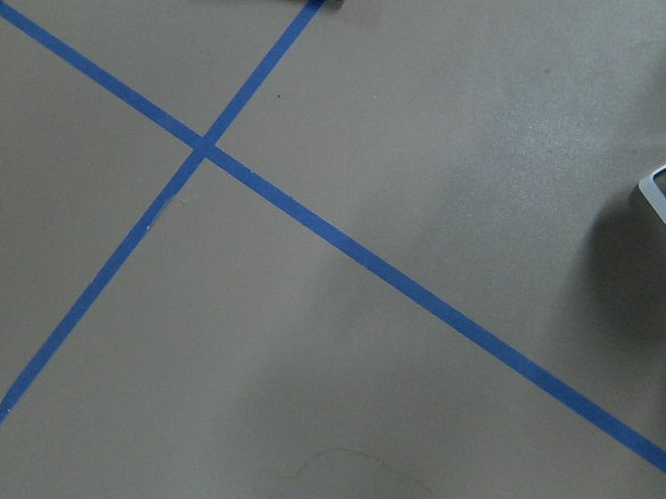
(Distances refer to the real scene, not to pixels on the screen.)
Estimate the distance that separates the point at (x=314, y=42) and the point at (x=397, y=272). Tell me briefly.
0.165 m
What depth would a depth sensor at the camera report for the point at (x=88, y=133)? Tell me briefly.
The camera is 0.344 m from the point at (x=88, y=133).
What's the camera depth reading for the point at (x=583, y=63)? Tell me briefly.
Somewhere near 0.318 m.
